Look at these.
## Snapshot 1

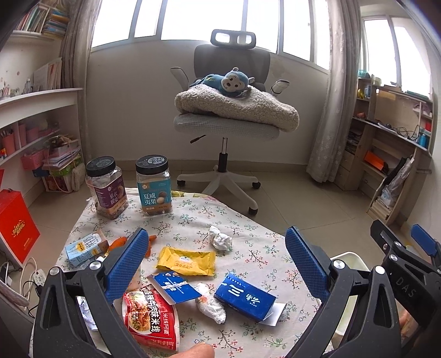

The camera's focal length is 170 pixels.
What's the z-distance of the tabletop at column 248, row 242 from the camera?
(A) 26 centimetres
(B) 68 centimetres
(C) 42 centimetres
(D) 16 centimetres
(C)
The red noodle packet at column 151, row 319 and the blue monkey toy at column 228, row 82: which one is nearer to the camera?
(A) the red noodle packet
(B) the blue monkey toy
(A)
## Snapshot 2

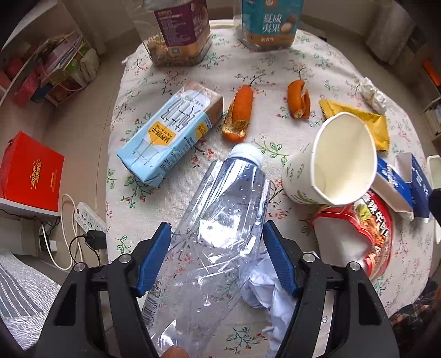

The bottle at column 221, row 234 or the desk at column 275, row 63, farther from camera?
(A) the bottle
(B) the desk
(B)
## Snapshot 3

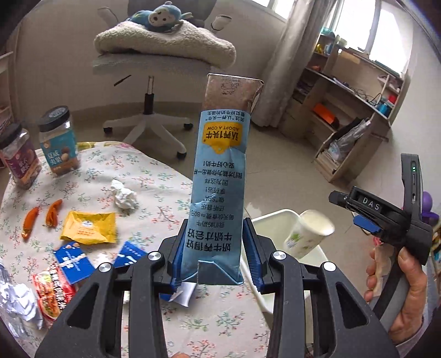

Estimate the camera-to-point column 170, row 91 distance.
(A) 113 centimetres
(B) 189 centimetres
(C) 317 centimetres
(A)
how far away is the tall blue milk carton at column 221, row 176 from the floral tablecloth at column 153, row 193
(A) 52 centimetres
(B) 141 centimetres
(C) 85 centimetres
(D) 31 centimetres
(D)
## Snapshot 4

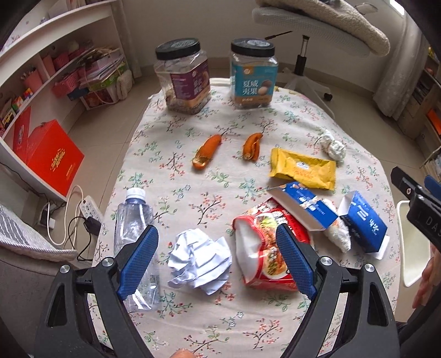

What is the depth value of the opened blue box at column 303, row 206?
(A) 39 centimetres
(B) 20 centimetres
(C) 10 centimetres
(B)
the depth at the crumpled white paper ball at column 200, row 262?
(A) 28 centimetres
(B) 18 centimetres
(B)
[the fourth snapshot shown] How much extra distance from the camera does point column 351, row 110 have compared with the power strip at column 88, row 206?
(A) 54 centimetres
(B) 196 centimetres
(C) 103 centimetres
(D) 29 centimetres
(D)
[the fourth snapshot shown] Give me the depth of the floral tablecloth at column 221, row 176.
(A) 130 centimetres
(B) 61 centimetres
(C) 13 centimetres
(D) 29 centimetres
(D)
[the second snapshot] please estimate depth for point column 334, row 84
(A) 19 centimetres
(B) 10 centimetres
(A)
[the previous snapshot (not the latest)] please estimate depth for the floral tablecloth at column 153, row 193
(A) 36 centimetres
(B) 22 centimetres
(A)
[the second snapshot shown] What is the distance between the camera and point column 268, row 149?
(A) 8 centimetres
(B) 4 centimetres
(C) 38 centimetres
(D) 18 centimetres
(D)
